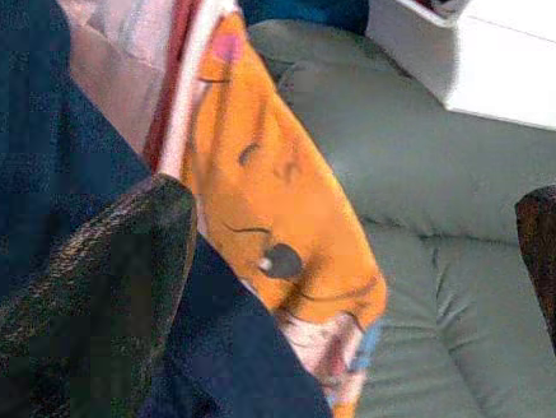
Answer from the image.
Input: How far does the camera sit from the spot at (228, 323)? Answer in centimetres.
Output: I'd say 21.9 centimeters.
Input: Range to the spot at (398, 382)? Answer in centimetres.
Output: That's 50.7 centimeters.
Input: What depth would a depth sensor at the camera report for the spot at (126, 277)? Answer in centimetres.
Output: I'd say 7.5 centimeters.
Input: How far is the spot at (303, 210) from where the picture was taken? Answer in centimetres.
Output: Maybe 23.4 centimeters.
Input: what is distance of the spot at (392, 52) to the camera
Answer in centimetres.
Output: Depth: 75.6 centimeters.
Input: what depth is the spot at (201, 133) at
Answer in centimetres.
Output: The depth is 23.8 centimeters.
